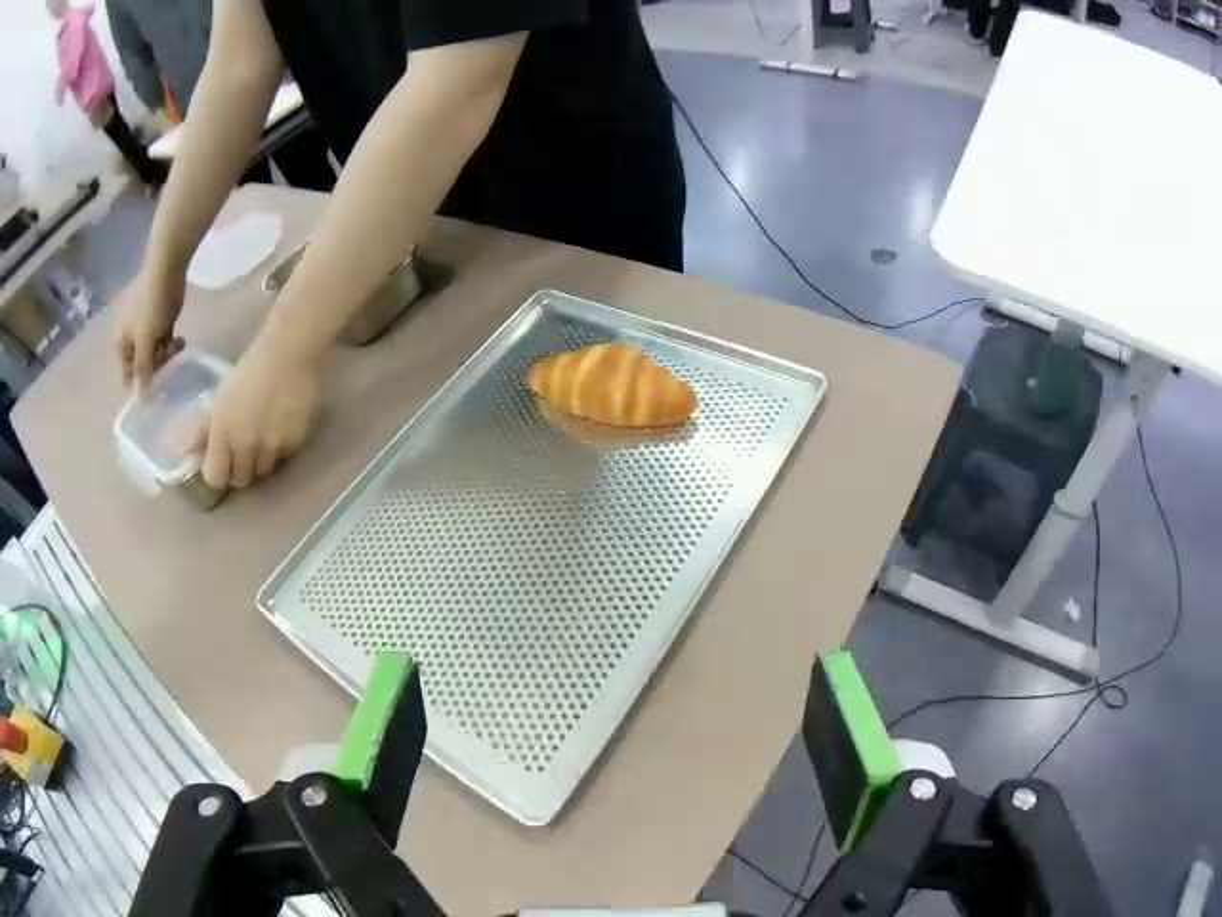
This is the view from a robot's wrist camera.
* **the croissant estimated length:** 13.6 centimeters
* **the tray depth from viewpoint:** 47.9 centimeters
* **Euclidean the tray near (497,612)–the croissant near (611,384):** 19.4 centimeters
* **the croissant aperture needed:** 6.8 centimeters
